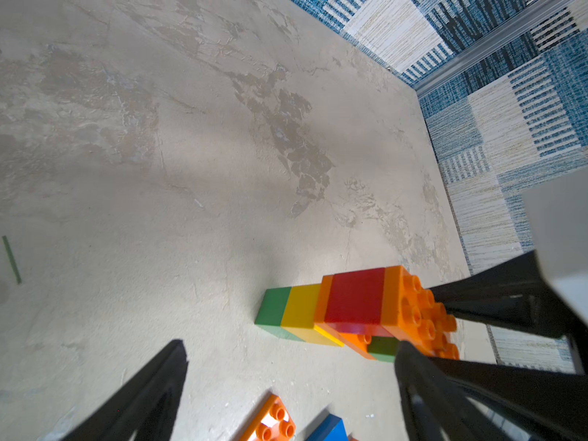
Operator: Guess how far the surface at x=394, y=127 is from the lens. Answer in cm. Format: JSON
Robot: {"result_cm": 53.0}
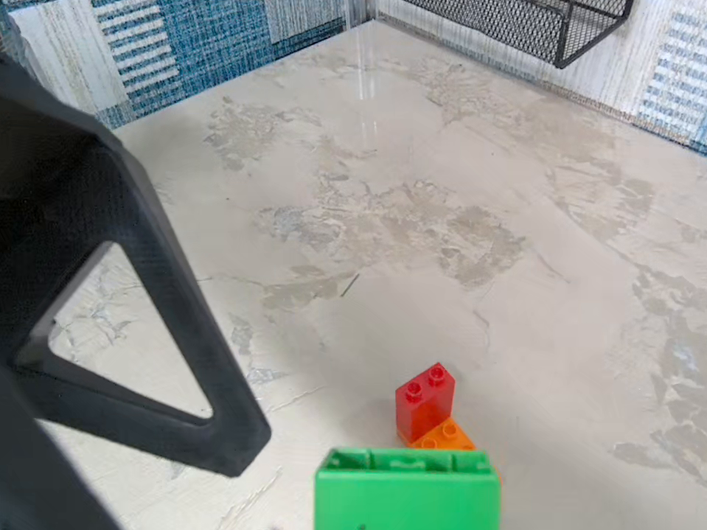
Operator: Guess how far the surface at x=652, y=483 is from the lens. Answer in cm. Format: JSON
Robot: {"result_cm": 27.0}
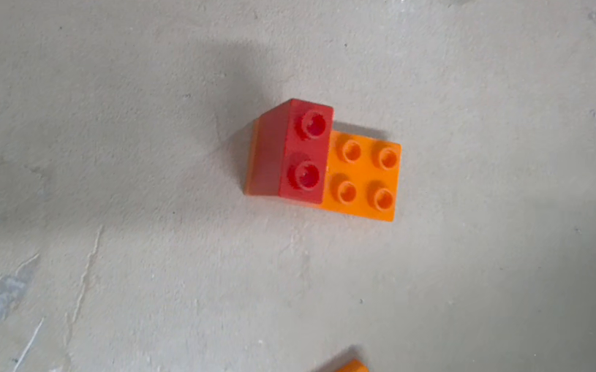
Operator: Guess how far the surface at x=397, y=57 is from the lens. Answer in cm. Format: JSON
Robot: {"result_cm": 23.2}
